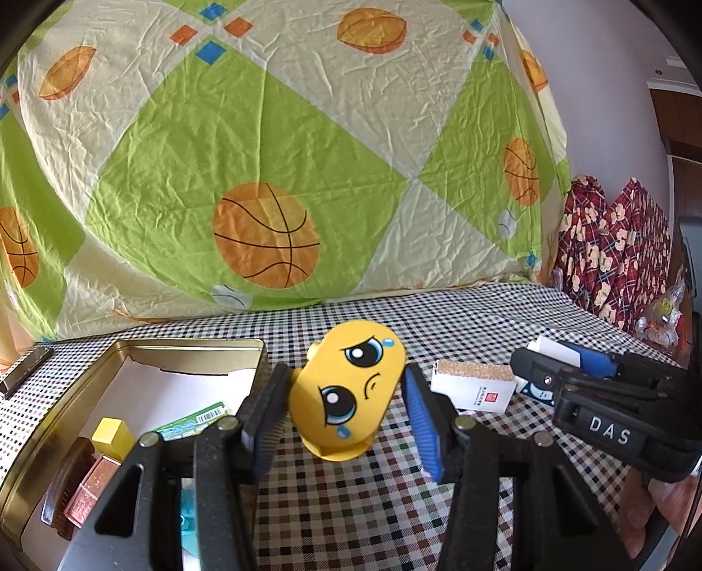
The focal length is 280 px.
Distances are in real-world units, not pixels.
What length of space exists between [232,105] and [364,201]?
248 millimetres

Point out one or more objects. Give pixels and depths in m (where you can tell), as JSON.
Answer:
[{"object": "big basketball-print quilt", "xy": [264, 150], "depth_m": 0.337}, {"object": "green card", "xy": [192, 420], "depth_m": 0.163}, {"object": "yellow capsule toy", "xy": [350, 393], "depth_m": 0.100}, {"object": "yellow block", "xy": [112, 436]}, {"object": "open gold tin", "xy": [192, 346], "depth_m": 0.251}]

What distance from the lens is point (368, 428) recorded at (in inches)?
3.55

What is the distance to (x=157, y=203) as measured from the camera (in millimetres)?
304

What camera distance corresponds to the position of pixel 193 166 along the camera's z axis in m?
0.307

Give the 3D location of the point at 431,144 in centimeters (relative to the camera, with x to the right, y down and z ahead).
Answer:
(13.8, -24.3, 41.6)

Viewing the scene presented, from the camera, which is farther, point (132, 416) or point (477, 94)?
point (477, 94)

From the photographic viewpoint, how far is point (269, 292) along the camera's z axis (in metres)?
0.407

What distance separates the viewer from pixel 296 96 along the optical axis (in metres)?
0.326

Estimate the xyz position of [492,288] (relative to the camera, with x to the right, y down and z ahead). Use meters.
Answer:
(0.287, 0.003, 0.508)

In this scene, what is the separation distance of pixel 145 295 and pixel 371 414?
428 mm

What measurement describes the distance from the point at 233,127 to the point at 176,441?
381 millimetres

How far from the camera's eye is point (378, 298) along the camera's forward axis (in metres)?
0.481

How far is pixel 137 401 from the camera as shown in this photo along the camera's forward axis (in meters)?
0.199

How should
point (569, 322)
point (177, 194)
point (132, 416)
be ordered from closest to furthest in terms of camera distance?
point (132, 416)
point (177, 194)
point (569, 322)

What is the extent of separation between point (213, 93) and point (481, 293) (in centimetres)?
56.7

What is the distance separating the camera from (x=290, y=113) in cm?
33.2

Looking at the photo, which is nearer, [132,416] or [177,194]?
[132,416]
